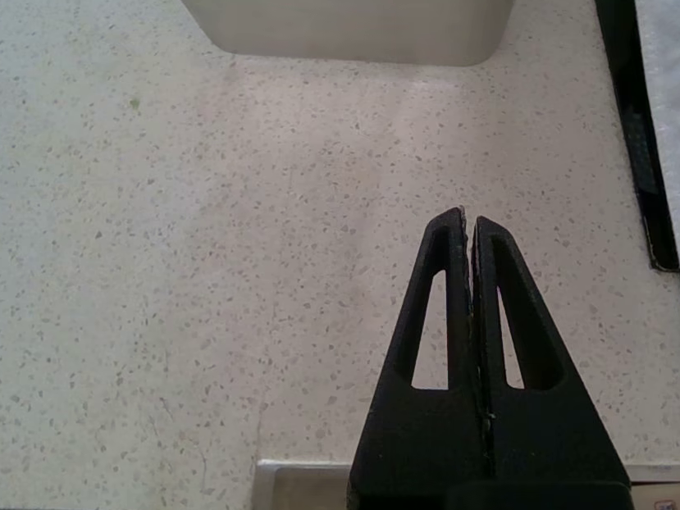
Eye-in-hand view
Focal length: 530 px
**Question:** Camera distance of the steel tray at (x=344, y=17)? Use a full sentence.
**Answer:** The steel tray at (x=344, y=17) sits 32.9 centimetres from the camera.

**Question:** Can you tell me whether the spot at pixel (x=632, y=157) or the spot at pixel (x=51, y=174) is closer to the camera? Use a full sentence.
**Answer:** Out of the spot at pixel (x=632, y=157) and the spot at pixel (x=51, y=174), closest to the camera is the spot at pixel (x=632, y=157).

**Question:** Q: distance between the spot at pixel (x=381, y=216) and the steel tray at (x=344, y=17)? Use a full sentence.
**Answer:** The spot at pixel (x=381, y=216) and the steel tray at (x=344, y=17) are 12.6 centimetres apart.

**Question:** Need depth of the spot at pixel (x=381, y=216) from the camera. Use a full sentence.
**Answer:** The camera sees the spot at pixel (x=381, y=216) at a depth of 32.1 centimetres.

